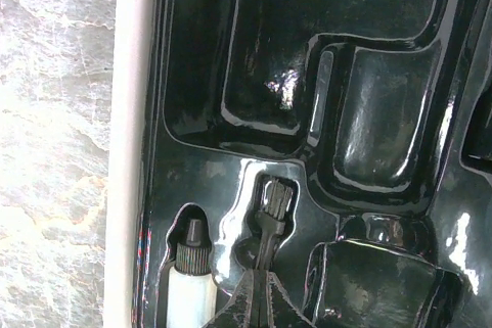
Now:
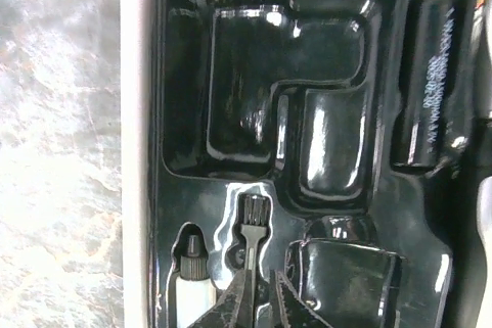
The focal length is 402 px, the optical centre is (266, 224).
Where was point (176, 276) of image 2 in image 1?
[170, 267]
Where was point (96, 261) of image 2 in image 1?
[81, 230]
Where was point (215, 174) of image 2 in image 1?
[228, 145]
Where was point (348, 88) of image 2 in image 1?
[410, 50]
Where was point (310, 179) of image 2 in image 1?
[347, 162]
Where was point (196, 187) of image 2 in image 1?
[204, 159]
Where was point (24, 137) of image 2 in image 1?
[3, 76]
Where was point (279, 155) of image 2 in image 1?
[313, 129]
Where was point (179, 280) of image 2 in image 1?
[173, 272]
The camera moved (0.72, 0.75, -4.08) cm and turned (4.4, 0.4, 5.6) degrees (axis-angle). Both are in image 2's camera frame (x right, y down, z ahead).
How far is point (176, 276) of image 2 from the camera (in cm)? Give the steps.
Match in image 1: (170, 267)
Lens distortion: small
Without the rotation = (170, 267) rotated by (-4.4, -0.4, -5.6) degrees = (172, 308)
Disparity in y = 308 - 276 = 32 px
Pixels from centre = 308 - 224 = 84 px
Depth = (focal length · move down - pixels from centre · move ahead) / disparity = (402 · 0.75 - 84 · (-4.08)) / 32 = (301.5 - (-342.72)) / 32 = 644.22 / 32 = 20.1 cm
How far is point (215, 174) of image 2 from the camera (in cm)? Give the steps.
Match in image 1: (228, 145)
Lens distortion: small
Without the rotation = (228, 145) rotated by (-4.4, -0.4, -5.6) degrees = (220, 181)
Disparity in y = 181 - 174 = 7 px, too small to triangulate
Depth ≈ 20.3 cm
